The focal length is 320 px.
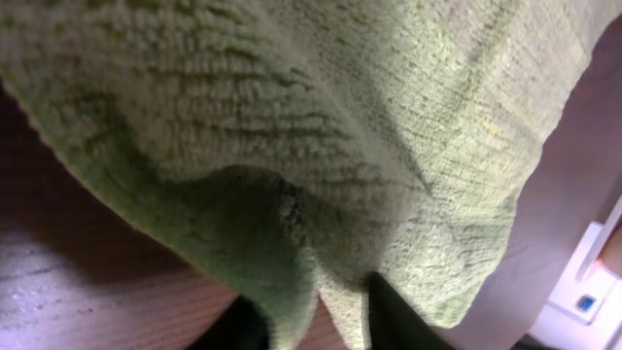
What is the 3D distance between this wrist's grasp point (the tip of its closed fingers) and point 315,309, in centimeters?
5.1

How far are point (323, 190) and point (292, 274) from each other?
38 millimetres

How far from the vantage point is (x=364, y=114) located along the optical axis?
0.357 ft

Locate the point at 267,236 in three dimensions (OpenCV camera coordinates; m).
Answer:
(-0.014, 0.018, 0.095)

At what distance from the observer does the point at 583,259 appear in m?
0.852

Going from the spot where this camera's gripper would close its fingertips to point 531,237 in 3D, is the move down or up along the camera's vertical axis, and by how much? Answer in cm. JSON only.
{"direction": "down", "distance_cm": 3.6}

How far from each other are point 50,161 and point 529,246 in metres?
0.438

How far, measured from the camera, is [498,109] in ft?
0.537

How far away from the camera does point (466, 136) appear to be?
0.154 meters

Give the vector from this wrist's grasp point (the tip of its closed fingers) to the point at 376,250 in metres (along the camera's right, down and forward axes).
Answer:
(0.020, -0.011, 0.002)

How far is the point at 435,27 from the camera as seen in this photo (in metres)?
0.114

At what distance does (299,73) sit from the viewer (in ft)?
0.210

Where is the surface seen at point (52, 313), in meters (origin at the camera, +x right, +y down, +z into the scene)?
(-0.061, 0.032, 0.073)

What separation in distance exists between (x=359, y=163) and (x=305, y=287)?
0.174ft

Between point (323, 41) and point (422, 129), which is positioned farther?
point (422, 129)

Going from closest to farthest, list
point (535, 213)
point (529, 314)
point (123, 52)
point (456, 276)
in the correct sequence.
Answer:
point (123, 52) < point (456, 276) < point (535, 213) < point (529, 314)

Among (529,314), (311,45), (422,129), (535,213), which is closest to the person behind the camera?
(311,45)

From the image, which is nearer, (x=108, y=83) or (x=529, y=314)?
(x=108, y=83)

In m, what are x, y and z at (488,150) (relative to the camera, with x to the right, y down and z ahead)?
(0.097, -0.014, 0.175)

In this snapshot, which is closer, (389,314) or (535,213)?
(389,314)

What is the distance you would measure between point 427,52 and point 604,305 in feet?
12.166

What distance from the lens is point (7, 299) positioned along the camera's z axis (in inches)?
2.60

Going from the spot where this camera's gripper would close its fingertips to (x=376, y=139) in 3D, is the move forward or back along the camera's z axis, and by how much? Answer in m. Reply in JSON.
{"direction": "forward", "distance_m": 0.020}

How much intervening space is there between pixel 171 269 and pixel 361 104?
0.077m

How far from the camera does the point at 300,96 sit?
0.064 m

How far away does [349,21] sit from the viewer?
0.301 feet
